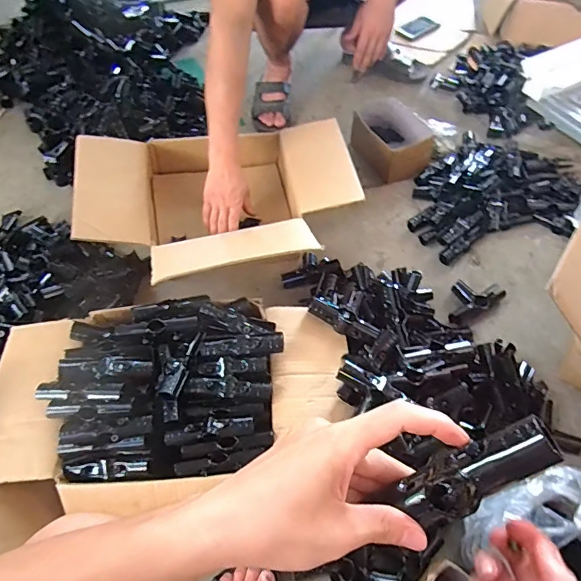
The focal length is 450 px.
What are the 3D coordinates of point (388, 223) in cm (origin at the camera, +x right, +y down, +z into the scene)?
(24.0, -16.1, 109.3)

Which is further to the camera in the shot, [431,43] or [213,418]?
[431,43]

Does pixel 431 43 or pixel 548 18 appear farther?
pixel 431 43

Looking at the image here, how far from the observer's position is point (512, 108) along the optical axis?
131.2 centimetres

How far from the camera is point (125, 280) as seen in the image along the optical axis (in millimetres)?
923

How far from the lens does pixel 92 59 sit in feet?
4.376

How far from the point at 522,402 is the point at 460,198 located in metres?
0.510

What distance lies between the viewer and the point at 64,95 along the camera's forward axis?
1.239 m

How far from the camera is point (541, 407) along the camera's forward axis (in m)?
0.782

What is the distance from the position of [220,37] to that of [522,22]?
1162mm

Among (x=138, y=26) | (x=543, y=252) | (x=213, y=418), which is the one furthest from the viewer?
(x=138, y=26)

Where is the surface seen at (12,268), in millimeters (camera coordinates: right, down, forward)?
(-577, -44, 938)

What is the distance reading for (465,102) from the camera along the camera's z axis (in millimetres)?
1367

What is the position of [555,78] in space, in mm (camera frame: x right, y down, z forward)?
(675, -537, 1153)

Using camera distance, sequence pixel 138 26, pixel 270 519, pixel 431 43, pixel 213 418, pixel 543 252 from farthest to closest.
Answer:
pixel 431 43
pixel 138 26
pixel 543 252
pixel 213 418
pixel 270 519

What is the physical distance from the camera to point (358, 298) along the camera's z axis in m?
0.795

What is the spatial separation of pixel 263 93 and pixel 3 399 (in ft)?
3.373

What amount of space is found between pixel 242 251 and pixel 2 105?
3.368 feet

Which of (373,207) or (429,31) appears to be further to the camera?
(429,31)

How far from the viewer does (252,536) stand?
238 mm

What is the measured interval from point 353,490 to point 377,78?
141.1 centimetres

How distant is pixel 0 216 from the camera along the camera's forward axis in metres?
1.060

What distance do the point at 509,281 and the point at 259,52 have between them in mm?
928
